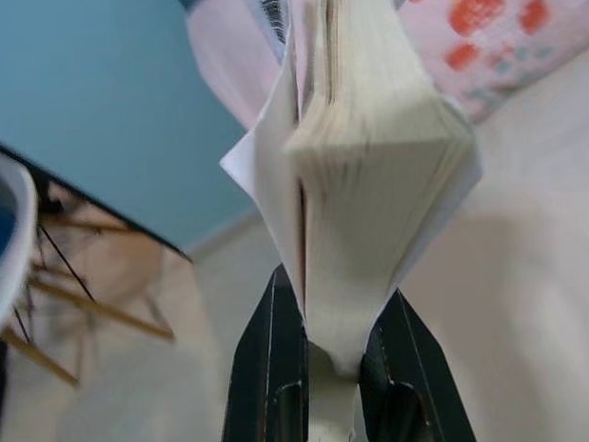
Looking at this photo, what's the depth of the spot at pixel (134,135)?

roughly 32.0 in

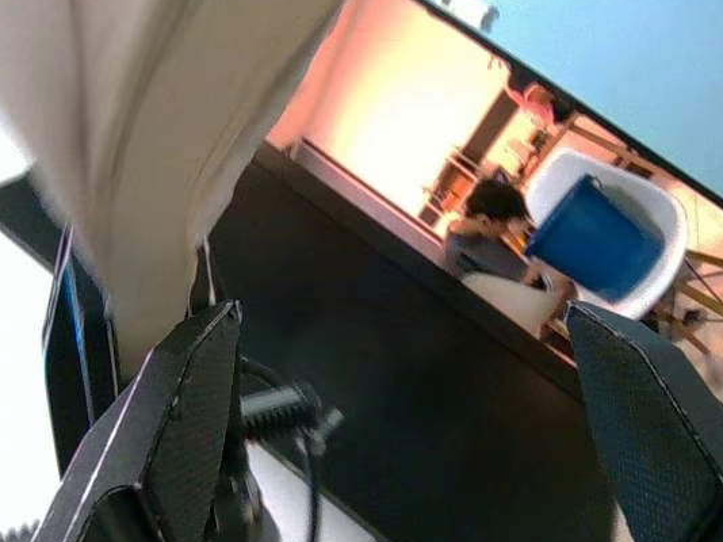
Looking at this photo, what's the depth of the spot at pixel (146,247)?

roughly 3.6 in

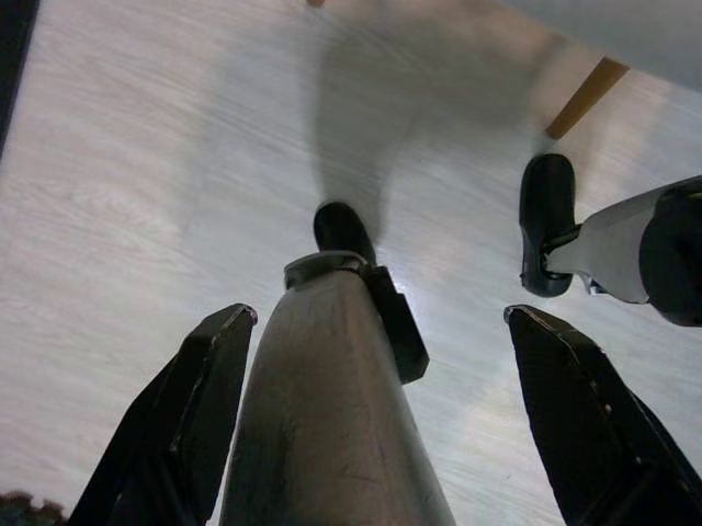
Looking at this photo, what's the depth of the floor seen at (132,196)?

roughly 23.3 in

